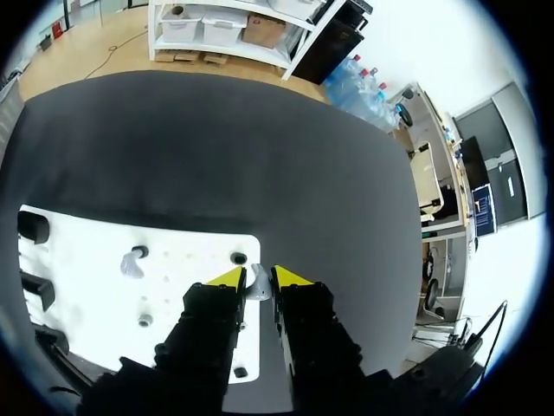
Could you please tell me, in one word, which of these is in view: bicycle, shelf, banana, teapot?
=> Shelf
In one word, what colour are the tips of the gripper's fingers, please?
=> Yellow
Check which of the point at (299, 95) and the small lavender earbud near (257, 286) is farther from the camera.
=> the point at (299, 95)
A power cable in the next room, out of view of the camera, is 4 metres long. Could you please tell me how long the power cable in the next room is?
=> 4 metres
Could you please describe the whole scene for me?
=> A two-fingered gripper reaches over a dark tabletop, with its tips around a small pale object above a white board. Other small pale and black items sit on or beside the board. Storage furniture, containers and clear plastic bottles can be seen in the room behind.
What's the length of the vector from the point at (326, 237) to the small lavender earbud near (257, 286) (cm)?
=> 11.3 centimetres
